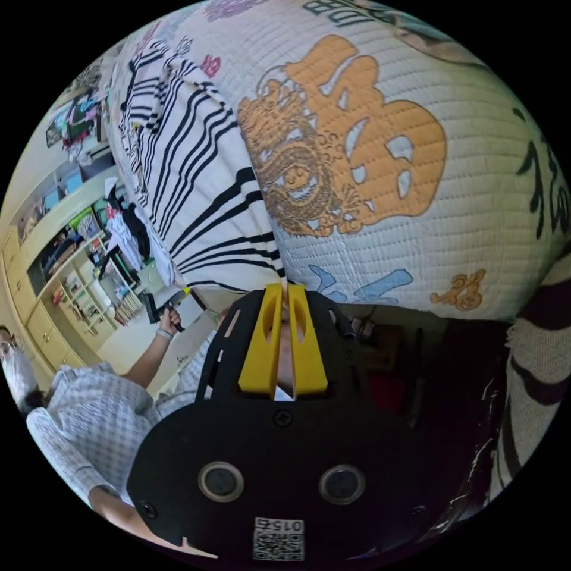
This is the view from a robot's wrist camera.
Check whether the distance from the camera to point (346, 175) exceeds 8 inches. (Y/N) N
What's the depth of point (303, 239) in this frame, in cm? 15.2 centimeters
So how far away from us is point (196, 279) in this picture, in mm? 418 millimeters
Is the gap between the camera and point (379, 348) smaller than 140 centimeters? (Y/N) Y
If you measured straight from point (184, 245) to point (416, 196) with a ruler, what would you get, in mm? 407 millimeters
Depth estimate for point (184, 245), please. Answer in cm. 33.1 centimeters
